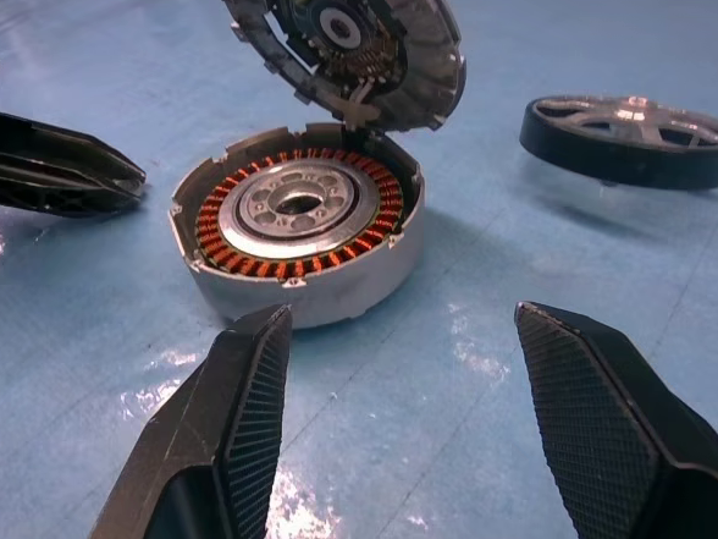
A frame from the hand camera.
Which is farther from the spot the photo was taken from, point column 189, row 98 or the housing at column 297, row 232? Return JSON. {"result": "point column 189, row 98"}
Point column 115, row 515 vs point column 259, row 364, which is nearer the lens? Return JSON. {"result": "point column 115, row 515"}
Next, the distance between the housing at column 297, row 232 and point column 259, row 364. Answer in metres. Round it. Return JSON. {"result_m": 0.10}
Need depth of point column 114, row 359 from the camera. Answer in metres. Round it. Return JSON. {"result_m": 0.18}
Looking at this photo, what's the depth of point column 556, row 176 (metres)? Round it. Return JSON. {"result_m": 0.24}
Point column 370, row 202 — depth (metres)? Round it. Return JSON. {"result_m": 0.18}
